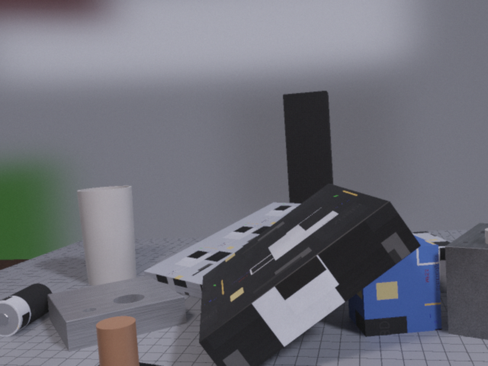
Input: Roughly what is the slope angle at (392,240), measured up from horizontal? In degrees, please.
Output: 90°
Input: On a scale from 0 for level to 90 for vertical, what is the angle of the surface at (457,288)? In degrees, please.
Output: 90°
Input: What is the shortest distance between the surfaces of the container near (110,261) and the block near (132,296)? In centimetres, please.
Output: 8 cm
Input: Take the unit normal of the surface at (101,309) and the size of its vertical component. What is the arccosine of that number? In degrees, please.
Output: 0°
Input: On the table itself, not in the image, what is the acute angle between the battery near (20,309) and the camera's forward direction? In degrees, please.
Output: 8°
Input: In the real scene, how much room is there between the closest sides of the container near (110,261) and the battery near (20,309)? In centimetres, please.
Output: 10 cm
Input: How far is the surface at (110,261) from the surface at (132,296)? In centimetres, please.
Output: 15 cm
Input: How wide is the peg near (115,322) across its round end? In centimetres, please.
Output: 2 cm
